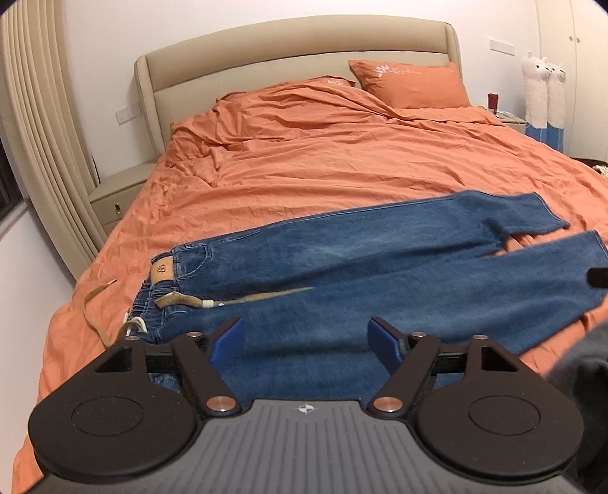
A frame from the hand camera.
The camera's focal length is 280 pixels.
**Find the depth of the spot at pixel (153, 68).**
Approximately 43.9 in.

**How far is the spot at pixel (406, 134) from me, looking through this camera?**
Approximately 36.8 in.

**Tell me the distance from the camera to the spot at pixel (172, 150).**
Approximately 44.2 in.

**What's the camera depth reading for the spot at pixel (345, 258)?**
Approximately 17.9 in.

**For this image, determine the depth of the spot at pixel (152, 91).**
Approximately 46.9 in.

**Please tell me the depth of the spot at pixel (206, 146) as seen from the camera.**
Approximately 42.6 in.

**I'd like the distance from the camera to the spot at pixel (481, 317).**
Approximately 12.5 in.

